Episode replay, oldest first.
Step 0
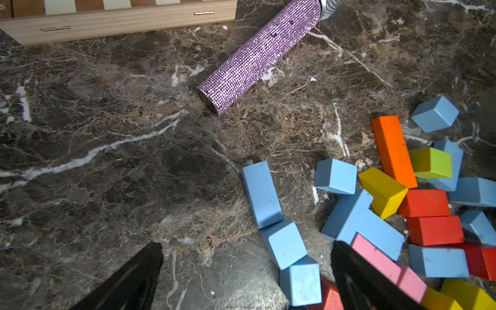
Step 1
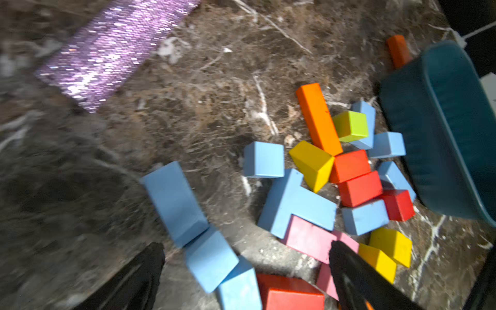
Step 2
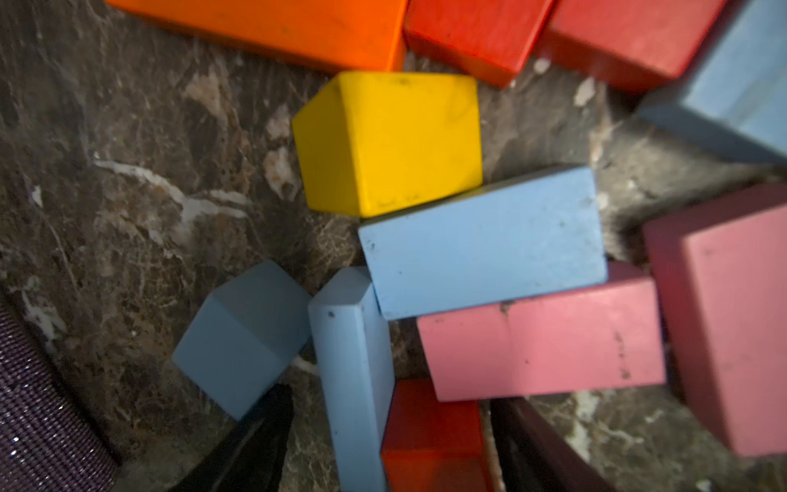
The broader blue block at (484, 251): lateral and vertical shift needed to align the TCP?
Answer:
0.024 m right, then 0.055 m up
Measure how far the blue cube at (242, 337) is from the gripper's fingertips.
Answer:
0.051 m
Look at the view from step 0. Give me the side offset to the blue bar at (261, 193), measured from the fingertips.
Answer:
0.019 m right
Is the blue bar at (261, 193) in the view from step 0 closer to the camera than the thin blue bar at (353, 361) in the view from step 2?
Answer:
no
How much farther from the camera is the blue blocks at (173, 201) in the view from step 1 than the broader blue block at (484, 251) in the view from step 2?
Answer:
0.071 m
